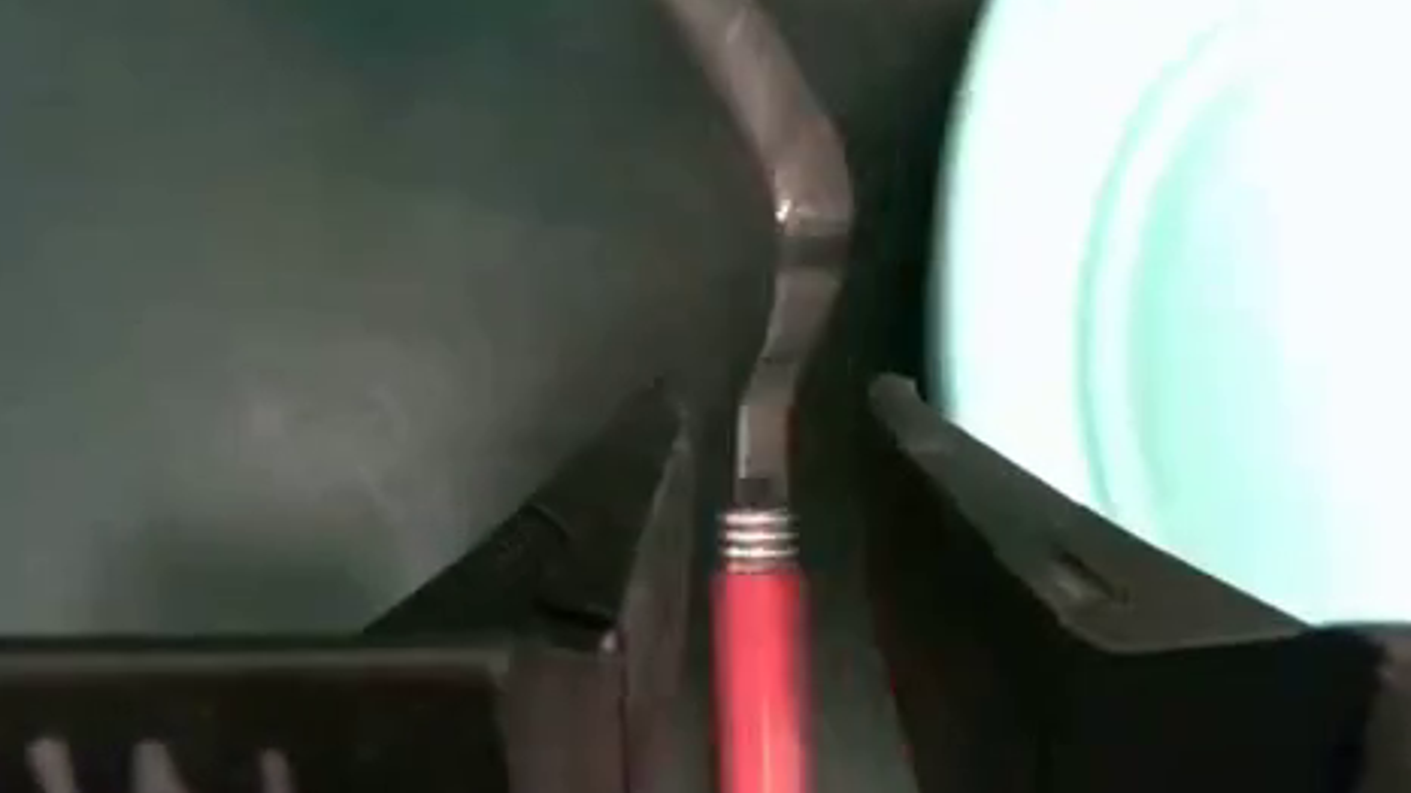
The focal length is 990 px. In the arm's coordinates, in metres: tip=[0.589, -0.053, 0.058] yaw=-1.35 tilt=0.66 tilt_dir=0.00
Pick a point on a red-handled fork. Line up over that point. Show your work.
Red-handled fork: at (788, 328)
Spot straight below the gripper: (727, 465)
Error right in the picture: about 0.010 m
Error up in the picture: about 0.021 m
Picture right, in the arm's axes = (cos(yaw), sin(yaw)) = (cos(-1.35), sin(-1.35)) = (0.219, -0.976)
Picture up, in the arm's axes = (-sin(yaw), cos(yaw)) = (0.976, 0.219)
Move = error right * picture right + error up * picture up = 0.010 * (0.219, -0.976) + 0.021 * (0.976, 0.219) = (0.023, -0.005) m
New position = tip + move = (0.589, -0.053) + (0.023, -0.005) = (0.612, -0.058) m
Length of the move = sqrt(0.023^2 + (-0.005)^2) = 0.024 m
Lined up to begin with (within 0.02 m)? 0.024 >= 0.02, so no
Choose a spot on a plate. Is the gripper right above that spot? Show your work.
Plate: at (1309, 183)
Spot straight below the gripper: (727, 465)
Error right in the picture: about 0.100 m
Error up in the picture: about 0.048 m
Picture right, in the arm's axes = (cos(yaw), sin(yaw)) = (cos(-1.35), sin(-1.35)) = (0.219, -0.976)
Picture up, in the arm's axes = (-sin(yaw), cos(yaw)) = (0.976, 0.219)
Move = error right * picture right + error up * picture up = 0.100 * (0.219, -0.976) + 0.048 * (0.976, 0.219) = (0.069, -0.087) m
New position = tip + move = (0.589, -0.053) + (0.069, -0.087) = (0.658, -0.140) m
Length of the move = sqrt(0.069^2 + (-0.087)^2) = 0.111 m
Lined up (within 0.02 m)? 0.111 >= 0.02, so no
